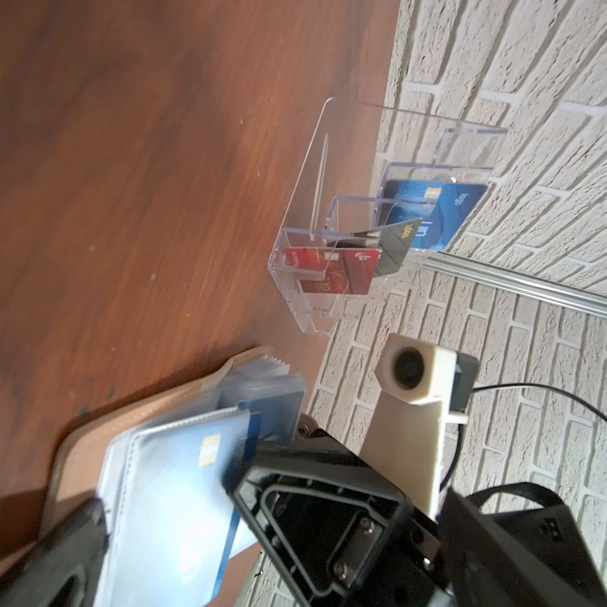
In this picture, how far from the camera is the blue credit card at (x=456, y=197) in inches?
The depth is 7.8 in.
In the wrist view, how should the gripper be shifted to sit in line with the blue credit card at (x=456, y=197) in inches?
Roughly 4.2 in right and 2.2 in up.
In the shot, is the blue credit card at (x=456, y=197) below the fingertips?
No.
